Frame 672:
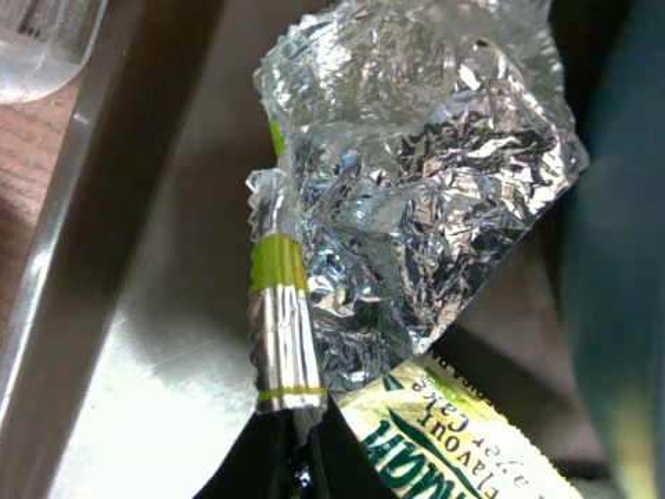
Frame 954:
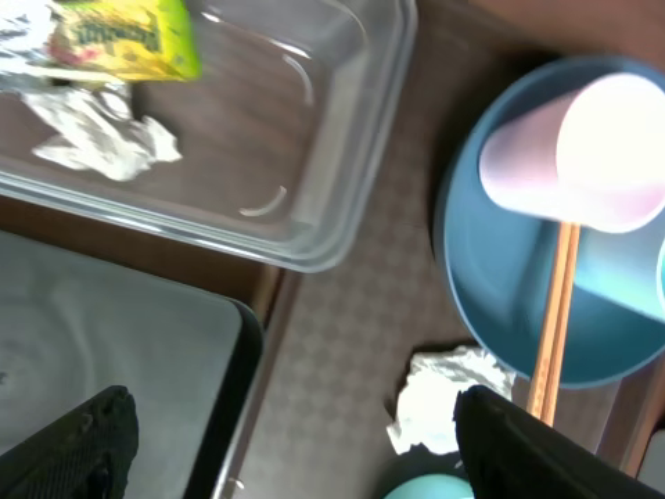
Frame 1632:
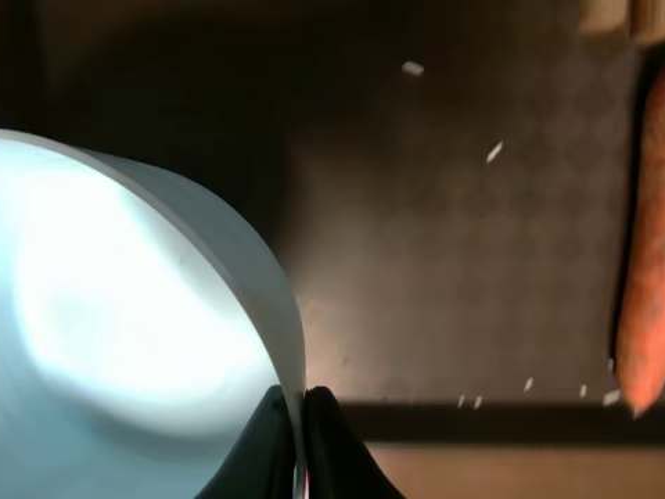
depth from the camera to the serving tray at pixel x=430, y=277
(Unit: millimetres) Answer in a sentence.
The depth is 176 mm.
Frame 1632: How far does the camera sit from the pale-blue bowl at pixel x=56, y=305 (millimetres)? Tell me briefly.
Around 124 mm.
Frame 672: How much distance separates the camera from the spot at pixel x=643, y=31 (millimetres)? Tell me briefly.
Maybe 77 mm.
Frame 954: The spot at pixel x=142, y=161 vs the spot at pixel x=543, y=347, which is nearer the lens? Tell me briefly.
the spot at pixel x=142, y=161
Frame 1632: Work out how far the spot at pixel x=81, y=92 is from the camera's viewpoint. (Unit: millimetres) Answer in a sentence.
It's about 147 mm away.
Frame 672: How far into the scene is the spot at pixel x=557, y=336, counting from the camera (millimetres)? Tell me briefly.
Roughly 116 mm from the viewpoint.
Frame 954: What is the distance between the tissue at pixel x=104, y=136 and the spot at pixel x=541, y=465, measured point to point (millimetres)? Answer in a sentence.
I get 228 mm.
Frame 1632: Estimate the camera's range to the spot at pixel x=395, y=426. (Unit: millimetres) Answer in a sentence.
The spot at pixel x=395, y=426 sits about 191 mm away.
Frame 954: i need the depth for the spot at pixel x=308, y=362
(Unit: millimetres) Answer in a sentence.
The depth is 296 mm.
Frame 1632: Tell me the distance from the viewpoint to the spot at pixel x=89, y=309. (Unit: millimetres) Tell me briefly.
About 125 mm from the camera.
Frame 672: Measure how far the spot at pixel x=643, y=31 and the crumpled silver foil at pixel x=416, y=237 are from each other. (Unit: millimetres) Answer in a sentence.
The distance is about 49 mm.
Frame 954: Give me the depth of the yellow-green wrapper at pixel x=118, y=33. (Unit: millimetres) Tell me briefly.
Somewhere near 212 mm.
